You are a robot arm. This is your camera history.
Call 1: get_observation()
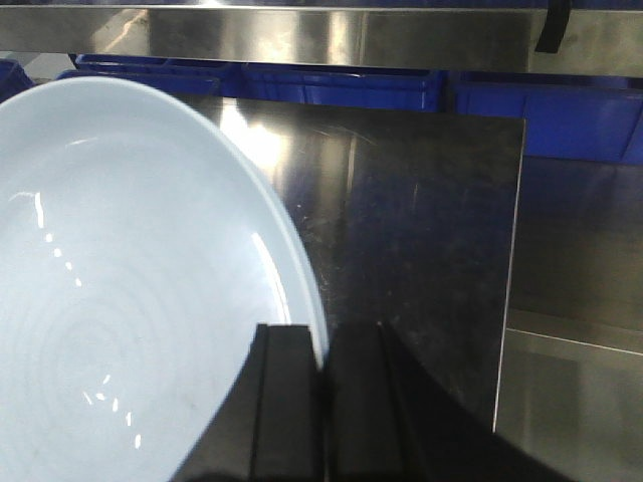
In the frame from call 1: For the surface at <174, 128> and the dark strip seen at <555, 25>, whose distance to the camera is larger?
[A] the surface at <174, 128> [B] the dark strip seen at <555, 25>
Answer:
B
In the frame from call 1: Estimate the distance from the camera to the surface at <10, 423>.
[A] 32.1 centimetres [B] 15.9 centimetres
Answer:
B
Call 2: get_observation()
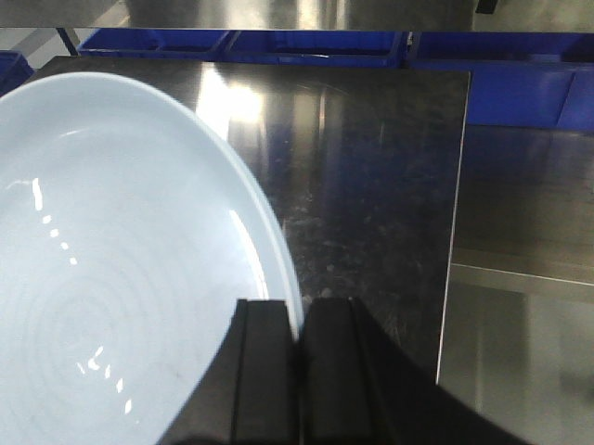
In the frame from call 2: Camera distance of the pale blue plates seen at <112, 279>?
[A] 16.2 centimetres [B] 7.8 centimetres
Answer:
A
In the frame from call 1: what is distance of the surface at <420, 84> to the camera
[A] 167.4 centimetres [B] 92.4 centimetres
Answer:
B
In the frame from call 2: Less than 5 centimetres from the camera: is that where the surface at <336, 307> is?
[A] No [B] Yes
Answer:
A
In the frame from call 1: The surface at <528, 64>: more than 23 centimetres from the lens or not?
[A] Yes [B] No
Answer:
A
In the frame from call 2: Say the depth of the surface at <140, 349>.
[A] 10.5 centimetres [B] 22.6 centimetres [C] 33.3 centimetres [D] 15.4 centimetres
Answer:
D
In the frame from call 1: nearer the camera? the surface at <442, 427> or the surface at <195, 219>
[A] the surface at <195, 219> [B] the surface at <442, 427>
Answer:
B
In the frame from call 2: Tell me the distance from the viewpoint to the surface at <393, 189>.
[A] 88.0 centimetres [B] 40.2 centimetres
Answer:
B
